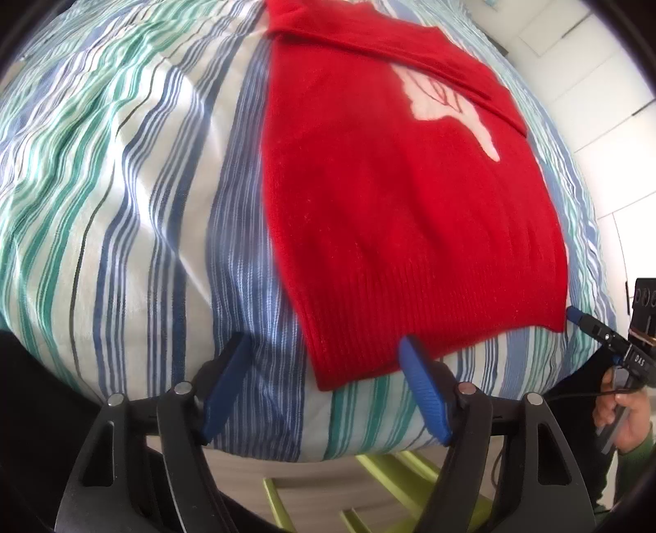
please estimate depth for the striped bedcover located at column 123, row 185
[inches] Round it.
roughly 4 inches
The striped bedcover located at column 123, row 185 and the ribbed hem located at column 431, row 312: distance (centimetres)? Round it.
roughly 18 centimetres
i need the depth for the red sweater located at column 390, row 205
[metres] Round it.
roughly 0.14 metres
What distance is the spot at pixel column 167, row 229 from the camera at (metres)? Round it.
roughly 0.10 metres
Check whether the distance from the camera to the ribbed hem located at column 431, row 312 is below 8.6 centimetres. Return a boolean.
false
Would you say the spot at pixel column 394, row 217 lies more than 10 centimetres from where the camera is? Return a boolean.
true
